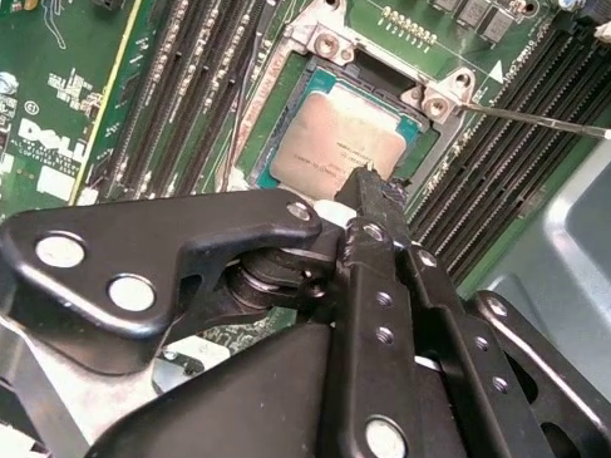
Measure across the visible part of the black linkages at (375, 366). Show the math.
Real size ≈ 1.4 cm
Opposite edges: (326, 366), (413, 366)
Size in the image = 413 - 326 = 87 px
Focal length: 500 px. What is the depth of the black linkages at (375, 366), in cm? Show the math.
Depth = focal length * real size / size in the image = 500 * 1.4 / 87 = 8.0 cm
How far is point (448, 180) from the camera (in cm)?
20.2
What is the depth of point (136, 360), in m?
0.07
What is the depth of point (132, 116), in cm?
18.6
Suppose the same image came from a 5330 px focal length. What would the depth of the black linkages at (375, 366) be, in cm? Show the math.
Depth = focal length * real size / size in the image = 5330 * 1.4 / 87 = 85.8 cm
